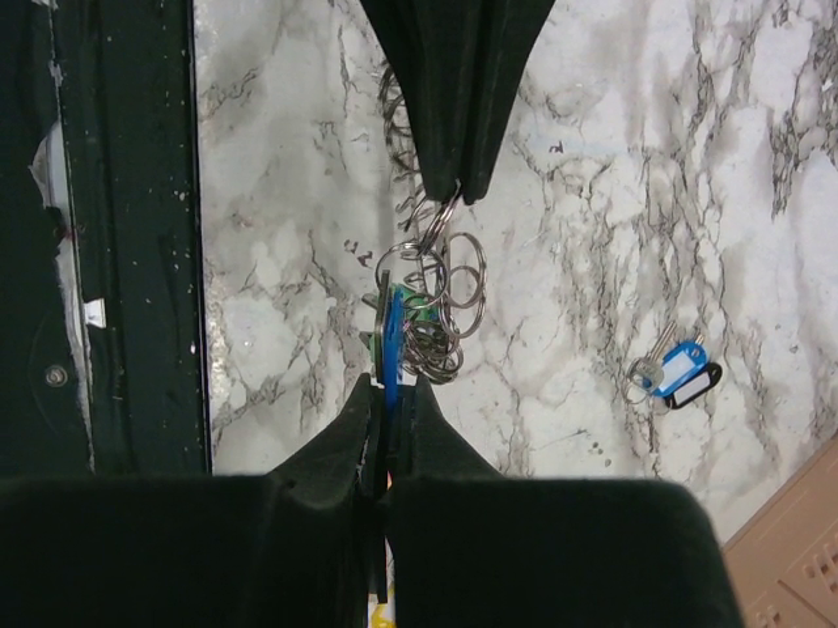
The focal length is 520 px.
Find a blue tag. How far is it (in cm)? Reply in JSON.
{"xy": [685, 360], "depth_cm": 35.9}
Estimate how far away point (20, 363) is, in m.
0.284
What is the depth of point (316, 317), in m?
0.311
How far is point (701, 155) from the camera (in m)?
0.334
